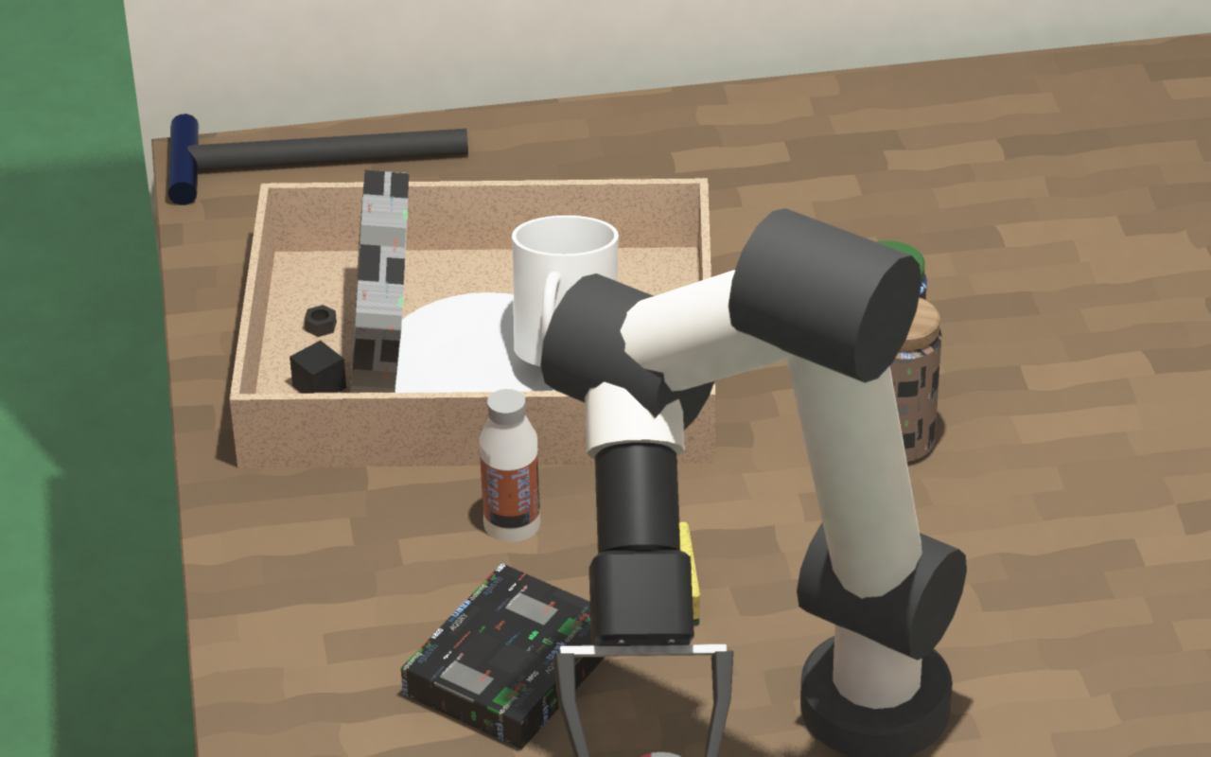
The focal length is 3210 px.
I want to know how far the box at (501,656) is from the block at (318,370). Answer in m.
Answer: about 0.38 meters
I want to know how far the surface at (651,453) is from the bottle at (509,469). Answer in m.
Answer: about 0.39 meters
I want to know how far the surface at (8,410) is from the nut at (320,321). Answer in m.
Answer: about 1.13 meters
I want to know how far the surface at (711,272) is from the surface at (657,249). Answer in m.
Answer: about 0.06 meters
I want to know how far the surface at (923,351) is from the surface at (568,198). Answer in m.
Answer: about 0.42 meters
